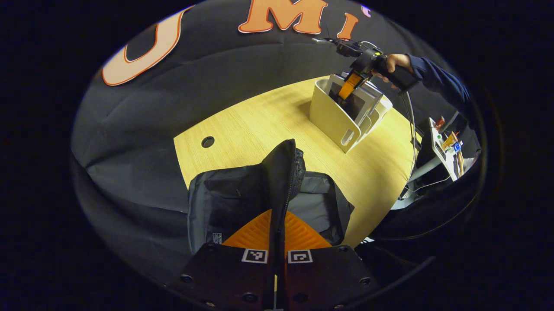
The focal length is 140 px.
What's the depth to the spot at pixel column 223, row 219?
31.9 centimeters
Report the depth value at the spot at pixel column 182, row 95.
38.0 centimeters
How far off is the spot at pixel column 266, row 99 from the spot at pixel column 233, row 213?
58.9 centimeters
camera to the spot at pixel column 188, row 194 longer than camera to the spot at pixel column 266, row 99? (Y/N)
N
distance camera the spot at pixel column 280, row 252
7.1 centimeters
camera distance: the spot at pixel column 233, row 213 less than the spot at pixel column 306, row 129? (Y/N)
Y
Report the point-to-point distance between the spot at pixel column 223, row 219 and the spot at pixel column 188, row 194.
12.7 centimeters
